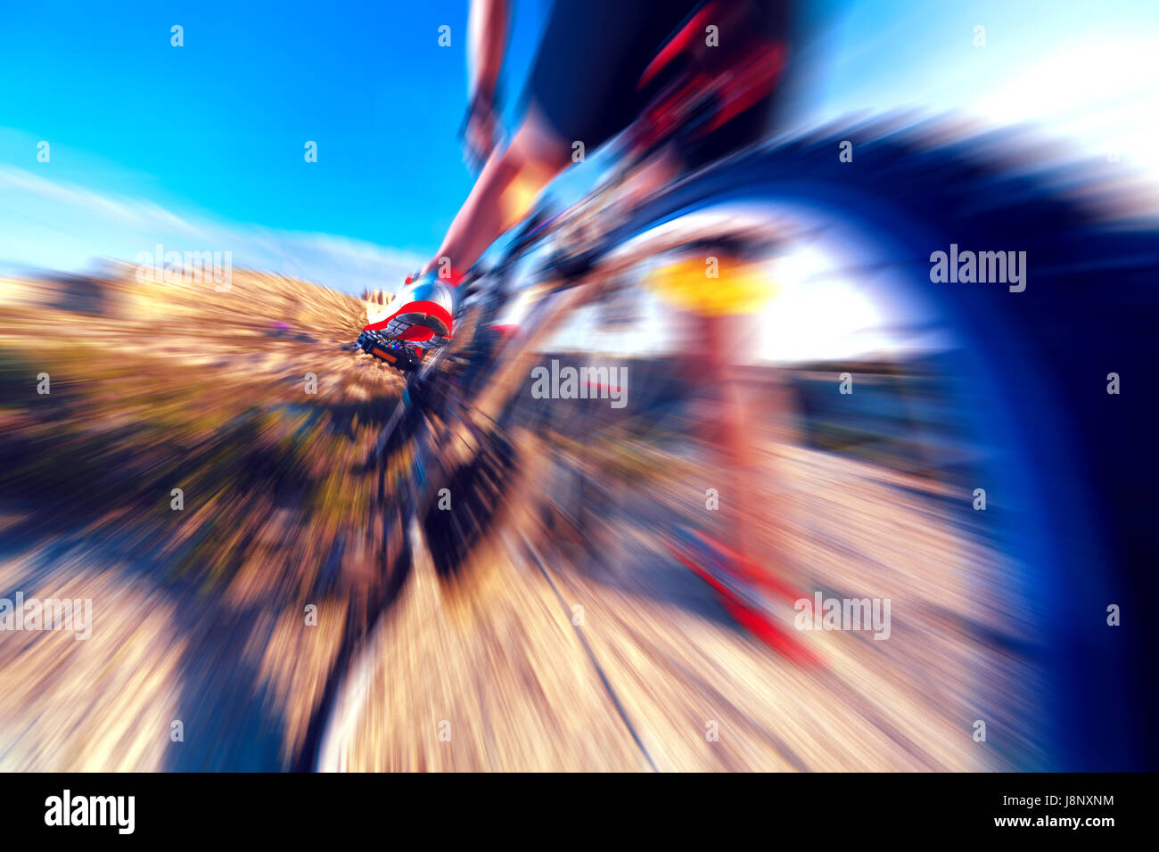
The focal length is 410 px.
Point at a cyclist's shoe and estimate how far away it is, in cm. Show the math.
Pixel: (422, 312)
Opposite edges: (387, 339), (462, 280)
Size in the image = √((462 - 387)² + (339 - 280)²) = 95 px
Physical size ≈ 14.0 cm
Depth = focal length · physical size / size in the image = 410 · 14.0 / 95 = 60.4 cm
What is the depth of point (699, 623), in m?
0.451
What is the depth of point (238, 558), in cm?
46.5
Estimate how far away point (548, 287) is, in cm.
59.2
